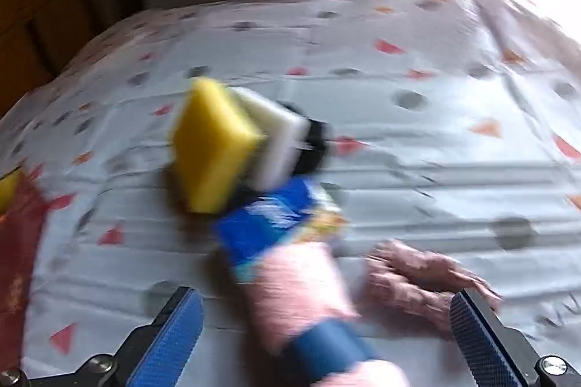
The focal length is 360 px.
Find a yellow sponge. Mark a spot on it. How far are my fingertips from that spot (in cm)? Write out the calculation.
Where the fingertips would meet: pixel (328, 290), depth ≈ 12.9 cm
Yellow sponge: pixel (214, 140), depth ≈ 22.9 cm
Forward = object depth - fingertip depth = 22.9 - 12.9 = 10.0 cm
Right of the fingertips ≈ -7.6 cm
Down from the fingertips ≈ -7.2 cm
Total distance = sqrt(forward^2 + right^2 + down^2) = sqrt(10.0^2 + (-7.6)^2 + (-7.2)^2) = 14.5 cm
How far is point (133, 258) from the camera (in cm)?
23.5
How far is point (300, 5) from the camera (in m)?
0.547
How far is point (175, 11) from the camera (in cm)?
66.4
